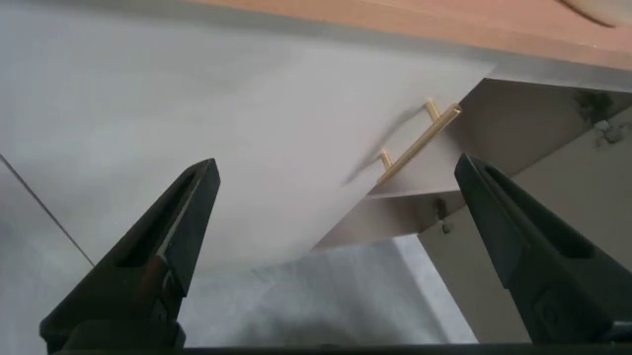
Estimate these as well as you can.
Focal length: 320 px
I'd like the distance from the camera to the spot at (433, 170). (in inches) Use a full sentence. The spot at (433, 170) is at a depth of 26.5 inches.
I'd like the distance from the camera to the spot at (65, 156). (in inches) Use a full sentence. The spot at (65, 156) is at a depth of 8.5 inches.
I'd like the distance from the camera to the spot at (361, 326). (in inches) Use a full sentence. The spot at (361, 326) is at a depth of 34.0 inches.
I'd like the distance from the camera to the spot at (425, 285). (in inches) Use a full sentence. The spot at (425, 285) is at a depth of 39.2 inches.
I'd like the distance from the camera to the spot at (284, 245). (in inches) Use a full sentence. The spot at (284, 245) is at a depth of 24.1 inches.
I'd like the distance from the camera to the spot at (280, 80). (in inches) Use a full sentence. The spot at (280, 80) is at a depth of 8.2 inches.
